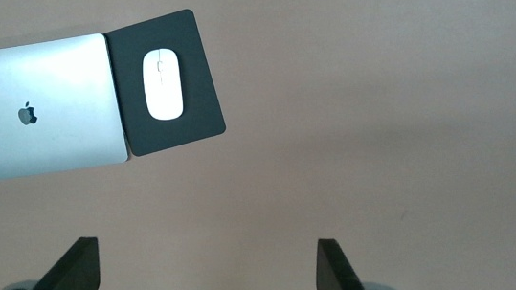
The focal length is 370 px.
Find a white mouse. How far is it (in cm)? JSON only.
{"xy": [161, 63], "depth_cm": 58.1}
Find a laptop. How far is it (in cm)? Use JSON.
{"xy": [27, 109], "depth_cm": 59.9}
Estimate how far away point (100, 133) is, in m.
0.605
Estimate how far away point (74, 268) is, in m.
0.127
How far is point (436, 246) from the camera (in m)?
0.646
